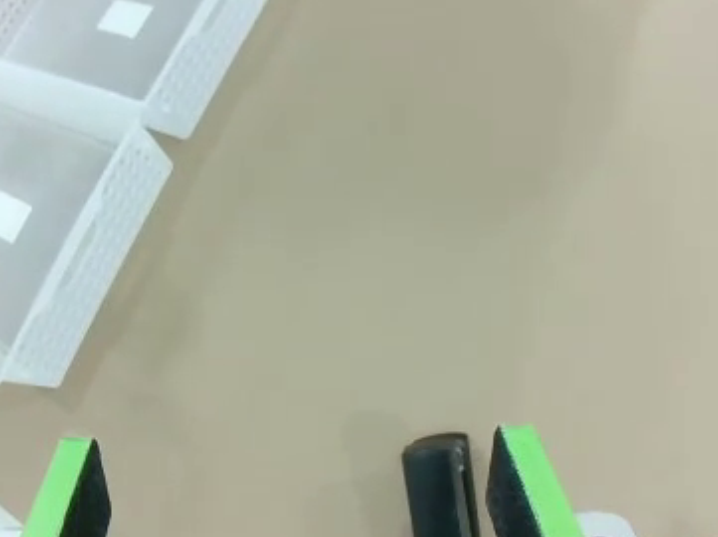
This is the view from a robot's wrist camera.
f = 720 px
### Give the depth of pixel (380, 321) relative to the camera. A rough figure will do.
0.46 m

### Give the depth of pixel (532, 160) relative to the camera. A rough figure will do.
0.46 m

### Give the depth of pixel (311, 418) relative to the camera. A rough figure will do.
0.45 m

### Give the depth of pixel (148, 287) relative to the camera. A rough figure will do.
0.51 m

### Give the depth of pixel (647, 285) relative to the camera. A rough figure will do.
0.42 m

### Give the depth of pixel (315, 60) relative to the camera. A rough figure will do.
0.53 m

